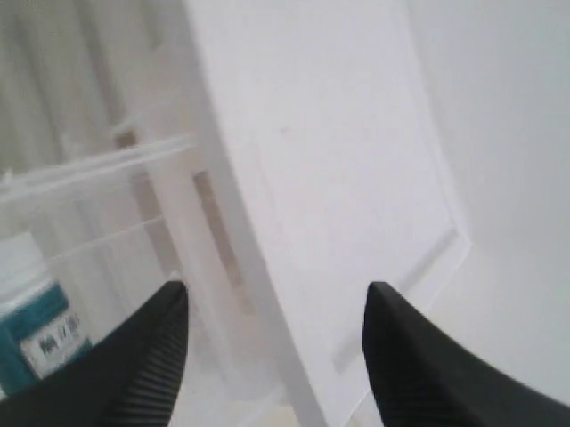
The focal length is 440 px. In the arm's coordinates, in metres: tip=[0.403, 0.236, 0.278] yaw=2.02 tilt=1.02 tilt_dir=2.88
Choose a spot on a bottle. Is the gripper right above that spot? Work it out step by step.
Bottle: at (35, 331)
Going straight down, the gripper lands at: (83, 324)
Gap right in the picture ≈ -0.021 m
Gap up in the picture ≈ -0.004 m
Picture right, in the arm's axes = (cos(yaw), sin(yaw)) = (cos(2.02), sin(2.02)) = (-0.434, 0.901)
Picture up, in the arm's axes = (-sin(yaw), cos(yaw)) = (-0.901, -0.434)
Move = gap right × picture right + gap up × picture up = -0.021 × (-0.434, 0.901) + (-0.004) × (-0.901, -0.434) = (0.013, -0.017) m
Target = tip + move = (0.403, 0.236) + (0.013, -0.017) = (0.416, 0.219) m
Distance to move = √(0.013² + (-0.017)²) = 0.021 m
Lined up (within 0.02 m)? 0.021 ≥ 0.02, so no
